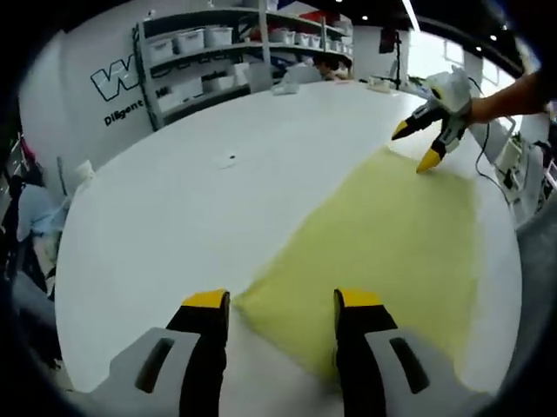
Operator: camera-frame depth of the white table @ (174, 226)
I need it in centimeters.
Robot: I'd estimate 21.3 centimeters.
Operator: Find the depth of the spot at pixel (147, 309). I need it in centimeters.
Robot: That's 13.0 centimeters.
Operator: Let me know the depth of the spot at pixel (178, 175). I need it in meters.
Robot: 0.304 meters, roughly.
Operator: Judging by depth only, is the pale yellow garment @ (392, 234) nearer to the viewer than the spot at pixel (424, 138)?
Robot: Yep
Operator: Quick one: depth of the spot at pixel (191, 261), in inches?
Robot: 6.9 inches.
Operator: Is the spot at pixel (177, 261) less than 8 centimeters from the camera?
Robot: Nope
